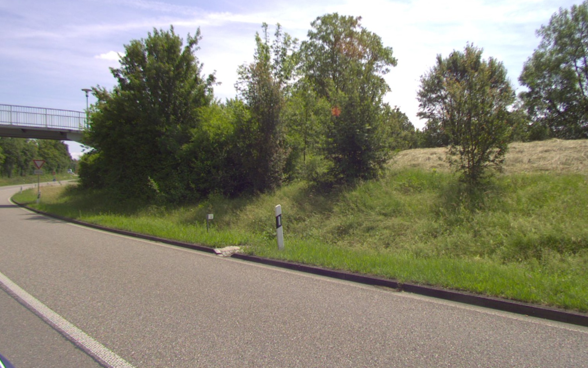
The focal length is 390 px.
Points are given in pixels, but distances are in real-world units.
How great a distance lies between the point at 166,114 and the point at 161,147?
69.3 inches

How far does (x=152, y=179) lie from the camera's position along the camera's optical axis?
21343mm

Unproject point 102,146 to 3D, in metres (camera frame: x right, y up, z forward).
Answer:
(-12.99, 2.49, 27.20)

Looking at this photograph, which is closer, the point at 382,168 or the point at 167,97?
the point at 382,168

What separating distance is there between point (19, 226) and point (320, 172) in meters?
10.6

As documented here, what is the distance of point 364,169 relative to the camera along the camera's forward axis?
13242 mm

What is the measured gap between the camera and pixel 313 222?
10.6 meters

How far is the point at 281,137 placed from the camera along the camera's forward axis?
51.2ft

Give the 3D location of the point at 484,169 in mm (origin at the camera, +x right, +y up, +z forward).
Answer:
(5069, 378, 10165)

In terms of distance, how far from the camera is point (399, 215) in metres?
9.39

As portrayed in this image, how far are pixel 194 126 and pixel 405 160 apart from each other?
1126 centimetres

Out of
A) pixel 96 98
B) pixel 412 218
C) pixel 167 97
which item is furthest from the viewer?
pixel 96 98

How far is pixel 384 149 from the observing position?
1324 centimetres

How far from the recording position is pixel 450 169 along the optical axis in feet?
41.1

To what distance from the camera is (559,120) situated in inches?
1139

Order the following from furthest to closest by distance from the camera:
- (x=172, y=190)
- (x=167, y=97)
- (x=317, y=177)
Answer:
(x=167, y=97)
(x=172, y=190)
(x=317, y=177)

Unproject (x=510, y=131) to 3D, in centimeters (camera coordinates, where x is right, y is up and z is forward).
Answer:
(580, 137, 1018)

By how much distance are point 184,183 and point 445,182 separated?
12.1 meters

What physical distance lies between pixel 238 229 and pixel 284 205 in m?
1.53

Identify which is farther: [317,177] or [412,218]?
[317,177]

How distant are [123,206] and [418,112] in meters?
25.6

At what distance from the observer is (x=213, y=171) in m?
17.3

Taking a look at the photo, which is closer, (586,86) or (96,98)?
(96,98)
